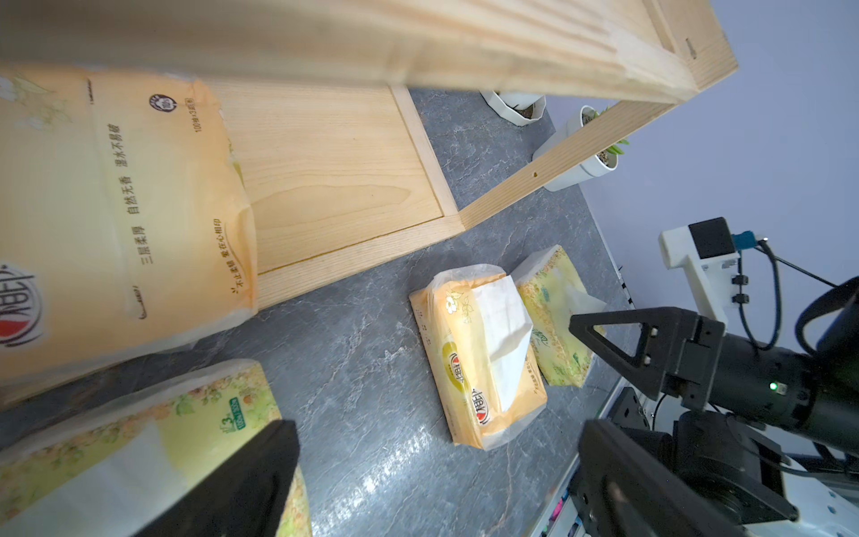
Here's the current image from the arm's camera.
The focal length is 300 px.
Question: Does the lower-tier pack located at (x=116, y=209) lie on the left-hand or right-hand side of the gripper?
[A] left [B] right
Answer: A

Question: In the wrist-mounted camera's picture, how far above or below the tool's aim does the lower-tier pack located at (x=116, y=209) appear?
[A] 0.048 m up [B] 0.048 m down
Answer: A

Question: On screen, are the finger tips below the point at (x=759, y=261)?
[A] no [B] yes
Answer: B

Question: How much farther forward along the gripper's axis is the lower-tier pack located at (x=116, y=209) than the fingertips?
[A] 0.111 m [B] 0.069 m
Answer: B

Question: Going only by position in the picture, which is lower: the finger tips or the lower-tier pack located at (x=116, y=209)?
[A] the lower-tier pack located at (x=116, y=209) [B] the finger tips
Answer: B

